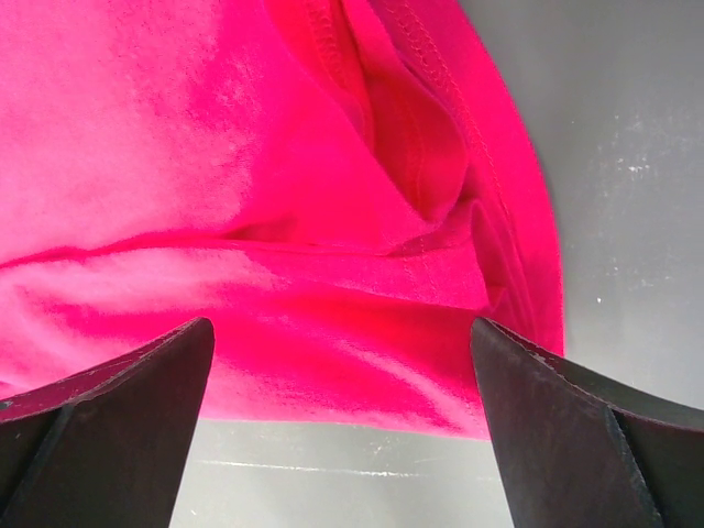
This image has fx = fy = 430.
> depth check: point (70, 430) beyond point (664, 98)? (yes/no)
No
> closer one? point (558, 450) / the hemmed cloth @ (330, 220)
That's point (558, 450).
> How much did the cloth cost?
Can't tell from the photo.
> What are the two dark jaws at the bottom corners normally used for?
They are normally used for gripping and picking up objects.
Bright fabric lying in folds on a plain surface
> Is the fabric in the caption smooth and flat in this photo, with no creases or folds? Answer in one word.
No
